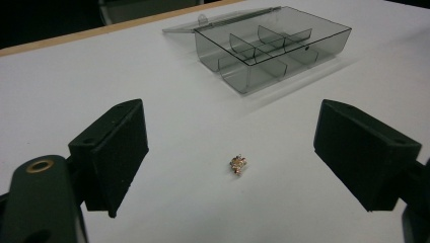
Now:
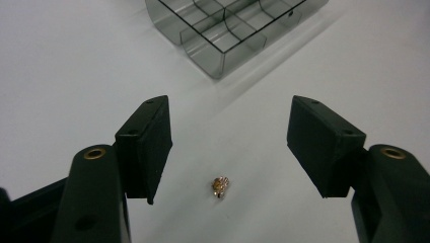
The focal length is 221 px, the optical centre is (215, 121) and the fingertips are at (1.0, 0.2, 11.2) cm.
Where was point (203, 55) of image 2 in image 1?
[235, 77]
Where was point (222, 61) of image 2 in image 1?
[248, 73]
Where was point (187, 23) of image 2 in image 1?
[223, 49]
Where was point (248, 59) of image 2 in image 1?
[272, 84]
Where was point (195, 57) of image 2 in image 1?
[228, 79]
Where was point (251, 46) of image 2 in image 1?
[273, 73]
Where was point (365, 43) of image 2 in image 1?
[380, 79]
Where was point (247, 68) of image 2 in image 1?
[271, 90]
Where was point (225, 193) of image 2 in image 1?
[241, 172]
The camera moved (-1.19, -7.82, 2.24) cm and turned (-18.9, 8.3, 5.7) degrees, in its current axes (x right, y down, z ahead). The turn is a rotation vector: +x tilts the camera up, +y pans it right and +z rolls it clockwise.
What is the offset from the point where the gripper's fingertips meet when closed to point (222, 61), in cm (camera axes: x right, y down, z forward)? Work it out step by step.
In image 1: (248, 73)
Lens distortion: small
Without the rotation = (248, 73) rotated by (18.9, -8.3, -5.7) degrees = (208, -14)
Parallax in y = -14 - 61 = -75 px
Pixels from centre = -14 - 121 = -135 px
Depth = (focal length * move down - pixels from centre * move ahead) / parallax = (221 * (-7.82) - (-135) * 2.24) / (-75) = (-1728.22 - (-302.4)) / (-75) = -1425.82 / (-75) = 19.0 cm
Right of the camera = (x - centre x) * depth / focal length = (222 - 215) * 19.0 / 221 = 0.6 cm
Down from the camera = (y - centre y) * depth / focal length = (61 - 121) * 19.0 / 221 = -5.2 cm
Offset = (right, down, depth) - fingertips = (0.6, -5.2, 19.0) - (1.0, 0.2, 11.2) = (-0.4, -5.4, 7.8) cm
Would closing now pinch that exact spot? no
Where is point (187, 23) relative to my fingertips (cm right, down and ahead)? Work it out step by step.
In image 1: (223, 49)
Lens distortion: small
Without the rotation = (223, 49) rotated by (18.9, -8.3, -5.7) degrees = (176, -45)
Parallax in y = -45 - 23 = -68 px
Pixels from centre = -45 - 121 = -166 px
Depth = (focal length * move down - pixels from centre * move ahead) / parallax = (221 * (-7.82) - (-166) * 2.24) / (-68) = (-1728.22 - (-371.84)) / (-68) = -1356.38 / (-68) = 19.9 cm
Right of the camera = (x - centre x) * depth / focal length = (187 - 215) * 19.9 / 221 = -2.5 cm
Down from the camera = (y - centre y) * depth / focal length = (23 - 121) * 19.9 / 221 = -8.8 cm
Offset = (right, down, depth) - fingertips = (-2.5, -8.8, 19.9) - (1.0, 0.2, 11.2) = (-3.5, -9.0, 8.7) cm
Would closing now pinch that exact spot? no
